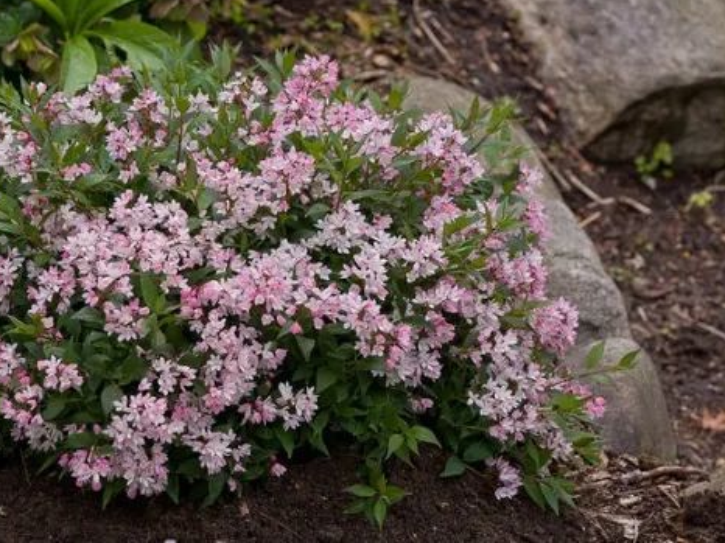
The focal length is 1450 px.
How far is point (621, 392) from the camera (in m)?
3.668
